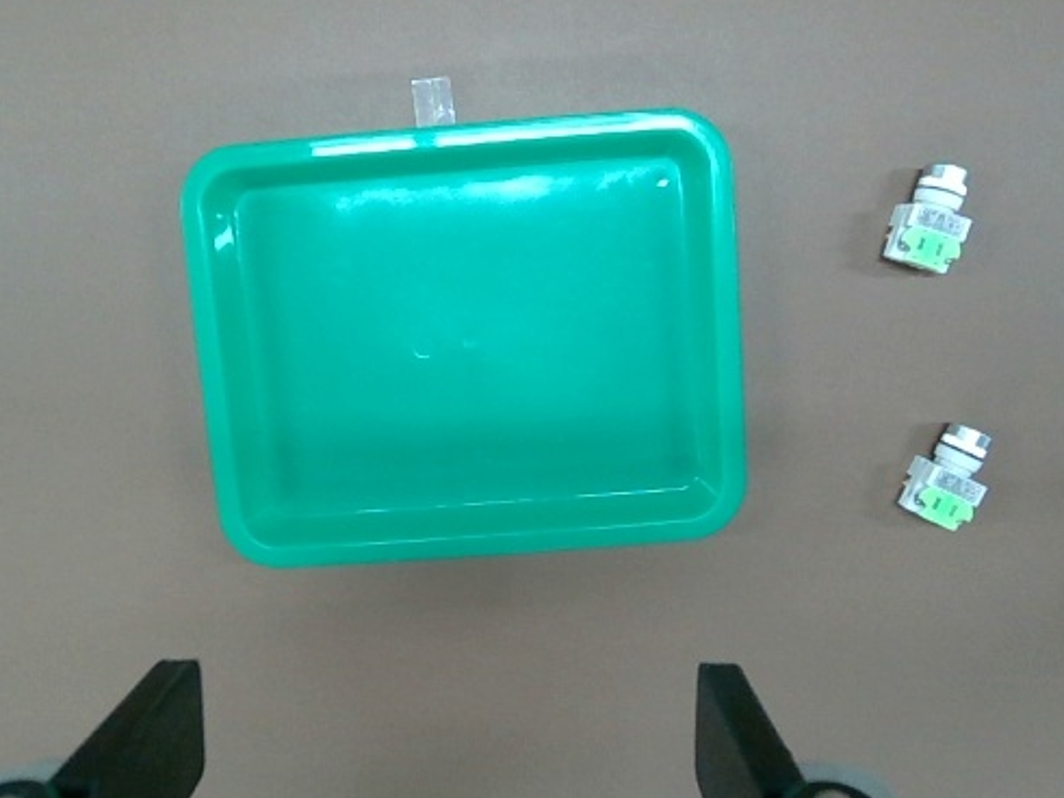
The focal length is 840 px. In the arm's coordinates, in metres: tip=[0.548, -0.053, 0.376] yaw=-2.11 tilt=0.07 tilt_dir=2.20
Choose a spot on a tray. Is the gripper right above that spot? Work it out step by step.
Tray: at (466, 328)
Going straight down, the gripper lands at: (506, 369)
Offset right in the image ≈ -0.025 m
Offset up in the image ≈ 0.028 m
Image right, in the arm's axes = (cos(yaw), sin(yaw)) = (cos(-2.11), sin(-2.11)) = (-0.513, -0.858)
Image up, in the arm's axes = (-sin(yaw), cos(yaw)) = (0.858, -0.513)
Move = offset right * image right + offset up * image up = -0.025 * (-0.513, -0.858) + 0.028 * (0.858, -0.513) = (0.037, 0.007) m
New position = tip + move = (0.548, -0.053) + (0.037, 0.007) = (0.585, -0.046) m
Distance to move = sqrt(0.037^2 + 0.007^2) = 0.038 m
Lined up (within 0.02 m)? 0.038 >= 0.02, so no
